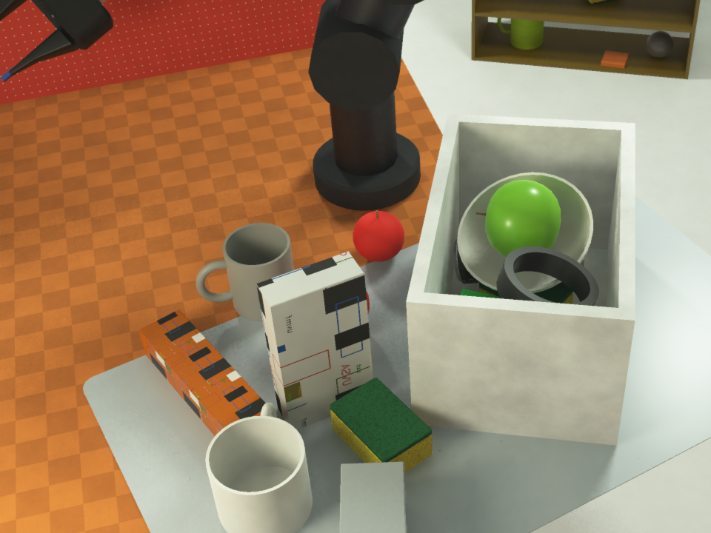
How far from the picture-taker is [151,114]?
1.550m

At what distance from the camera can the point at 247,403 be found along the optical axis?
107.7 cm

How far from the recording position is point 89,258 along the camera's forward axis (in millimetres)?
1323

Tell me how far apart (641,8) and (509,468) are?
196.8cm

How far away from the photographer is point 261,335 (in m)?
1.203

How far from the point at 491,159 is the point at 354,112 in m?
0.182

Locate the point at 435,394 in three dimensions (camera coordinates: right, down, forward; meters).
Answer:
(0.078, 0.124, 1.058)

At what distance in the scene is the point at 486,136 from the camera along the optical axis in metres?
1.193

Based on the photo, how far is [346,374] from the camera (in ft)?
3.546

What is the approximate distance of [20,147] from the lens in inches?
59.45

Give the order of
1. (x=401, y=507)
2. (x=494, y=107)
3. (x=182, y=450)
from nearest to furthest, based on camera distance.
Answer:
(x=401, y=507) → (x=182, y=450) → (x=494, y=107)

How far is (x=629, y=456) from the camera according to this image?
1048mm

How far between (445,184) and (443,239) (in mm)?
57

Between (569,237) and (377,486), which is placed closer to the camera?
(377,486)

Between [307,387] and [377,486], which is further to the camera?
[307,387]

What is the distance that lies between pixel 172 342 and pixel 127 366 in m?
0.070

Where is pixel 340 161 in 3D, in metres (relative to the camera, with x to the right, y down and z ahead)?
(-0.019, -0.130, 1.357)
